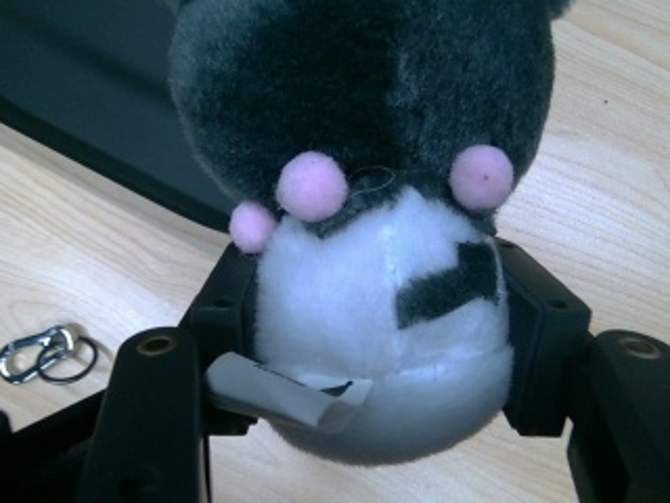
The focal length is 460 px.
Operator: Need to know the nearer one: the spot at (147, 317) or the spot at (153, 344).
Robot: spot at (153, 344)
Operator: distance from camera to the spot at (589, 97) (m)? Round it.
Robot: 0.25
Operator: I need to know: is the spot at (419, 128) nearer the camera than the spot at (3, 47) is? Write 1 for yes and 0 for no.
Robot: 1
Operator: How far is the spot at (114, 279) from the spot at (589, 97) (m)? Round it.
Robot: 0.28
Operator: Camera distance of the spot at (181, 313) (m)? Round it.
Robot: 0.25
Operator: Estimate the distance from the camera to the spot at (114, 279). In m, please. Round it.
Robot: 0.25
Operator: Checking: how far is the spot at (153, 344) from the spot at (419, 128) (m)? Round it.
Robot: 0.05
